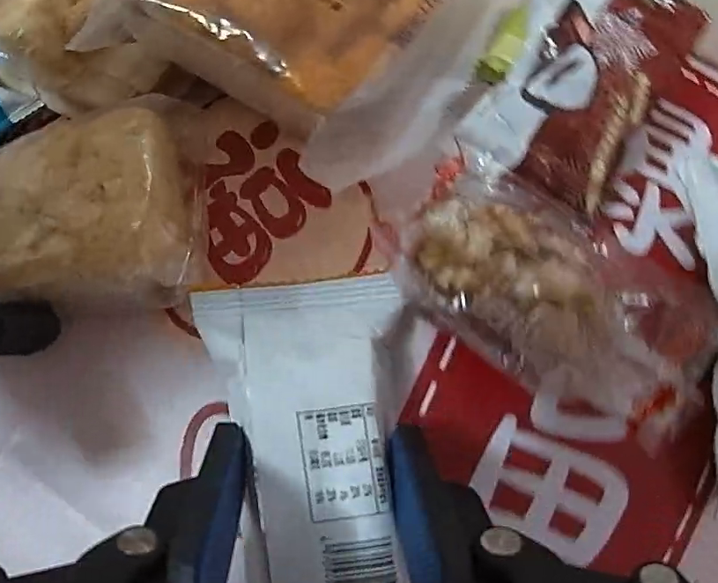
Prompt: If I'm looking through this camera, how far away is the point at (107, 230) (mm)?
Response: 121 millimetres.

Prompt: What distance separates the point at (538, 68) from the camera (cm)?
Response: 13.3 centimetres.

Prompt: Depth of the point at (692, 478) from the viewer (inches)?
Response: 4.8 inches.

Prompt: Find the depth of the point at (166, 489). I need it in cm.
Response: 9.0 centimetres.

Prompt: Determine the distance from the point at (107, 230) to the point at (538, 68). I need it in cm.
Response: 12.1 centimetres.

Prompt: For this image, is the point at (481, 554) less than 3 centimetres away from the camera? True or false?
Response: False.

